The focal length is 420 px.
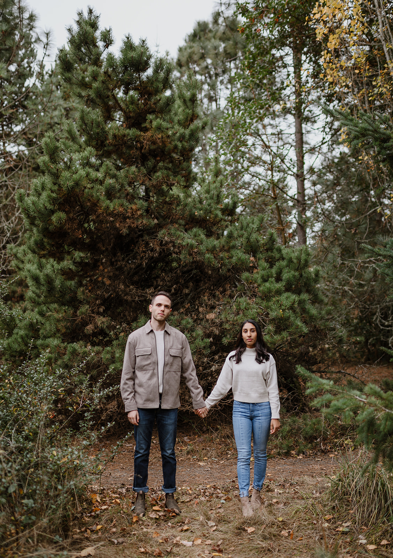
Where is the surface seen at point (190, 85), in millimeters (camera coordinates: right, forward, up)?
(-99, 6406, 2980)

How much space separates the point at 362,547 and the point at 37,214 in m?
4.78

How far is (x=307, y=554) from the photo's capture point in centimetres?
300

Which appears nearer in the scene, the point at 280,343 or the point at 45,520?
the point at 45,520

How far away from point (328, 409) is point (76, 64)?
592 centimetres

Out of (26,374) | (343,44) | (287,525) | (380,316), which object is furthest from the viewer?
(380,316)

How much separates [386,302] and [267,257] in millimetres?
4533

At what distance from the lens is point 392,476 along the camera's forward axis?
3.45 m

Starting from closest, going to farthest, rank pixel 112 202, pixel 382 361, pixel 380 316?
pixel 112 202, pixel 380 316, pixel 382 361

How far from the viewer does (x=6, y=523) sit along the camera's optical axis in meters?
2.58

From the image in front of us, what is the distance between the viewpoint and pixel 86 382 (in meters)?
4.04

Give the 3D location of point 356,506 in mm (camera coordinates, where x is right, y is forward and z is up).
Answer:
(1297, 3387, -1850)

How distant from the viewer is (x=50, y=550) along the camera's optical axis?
100 inches

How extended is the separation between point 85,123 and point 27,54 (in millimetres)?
6764

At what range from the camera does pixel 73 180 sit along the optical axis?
16.8 ft

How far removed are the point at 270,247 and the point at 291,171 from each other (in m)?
3.78

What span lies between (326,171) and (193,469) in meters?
8.38

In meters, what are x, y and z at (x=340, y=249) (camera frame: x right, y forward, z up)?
(3.63, 10.52, 0.75)

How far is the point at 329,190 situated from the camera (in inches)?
442

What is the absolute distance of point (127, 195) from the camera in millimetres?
6098

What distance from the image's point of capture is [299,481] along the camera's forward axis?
4629 millimetres

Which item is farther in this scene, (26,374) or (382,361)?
(382,361)
